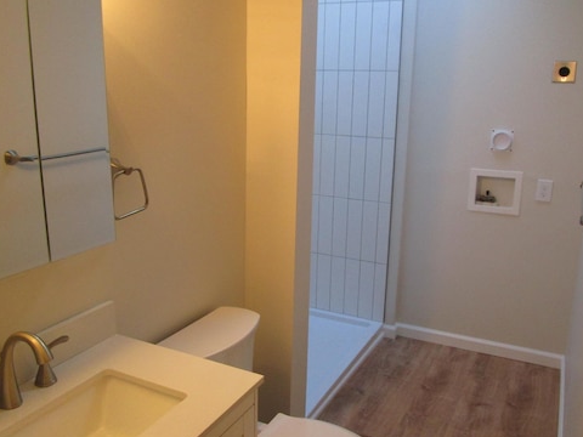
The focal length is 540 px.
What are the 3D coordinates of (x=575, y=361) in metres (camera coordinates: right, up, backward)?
(1.17, -0.59, -2.23)

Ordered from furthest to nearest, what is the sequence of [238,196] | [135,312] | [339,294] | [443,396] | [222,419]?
1. [339,294]
2. [443,396]
3. [238,196]
4. [135,312]
5. [222,419]

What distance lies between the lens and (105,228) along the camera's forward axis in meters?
1.46

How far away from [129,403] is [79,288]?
0.34 metres

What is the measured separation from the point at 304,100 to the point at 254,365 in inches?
44.2

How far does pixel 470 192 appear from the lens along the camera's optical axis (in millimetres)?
3051

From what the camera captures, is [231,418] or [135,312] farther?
[135,312]

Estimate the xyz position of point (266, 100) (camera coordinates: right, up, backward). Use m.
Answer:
(-0.09, 0.45, -2.03)

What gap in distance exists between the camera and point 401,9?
2.95 meters

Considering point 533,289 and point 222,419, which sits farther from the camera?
point 533,289

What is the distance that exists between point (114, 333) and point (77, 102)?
675 mm

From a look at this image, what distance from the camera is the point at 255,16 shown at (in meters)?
1.98

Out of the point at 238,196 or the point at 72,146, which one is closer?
the point at 72,146

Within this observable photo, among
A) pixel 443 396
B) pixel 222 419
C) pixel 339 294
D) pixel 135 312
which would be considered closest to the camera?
pixel 222 419

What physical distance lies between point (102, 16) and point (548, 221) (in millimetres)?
2467

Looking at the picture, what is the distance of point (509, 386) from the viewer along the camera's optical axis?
114 inches

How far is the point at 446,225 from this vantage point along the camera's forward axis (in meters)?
3.15

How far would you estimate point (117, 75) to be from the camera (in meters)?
1.49

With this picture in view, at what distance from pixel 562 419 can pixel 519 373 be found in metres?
0.56

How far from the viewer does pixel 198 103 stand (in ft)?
5.97

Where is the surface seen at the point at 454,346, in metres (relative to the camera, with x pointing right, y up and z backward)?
(1.00, -0.79, -3.31)

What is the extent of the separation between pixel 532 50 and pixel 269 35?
1550 millimetres

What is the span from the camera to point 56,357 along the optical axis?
1428 mm
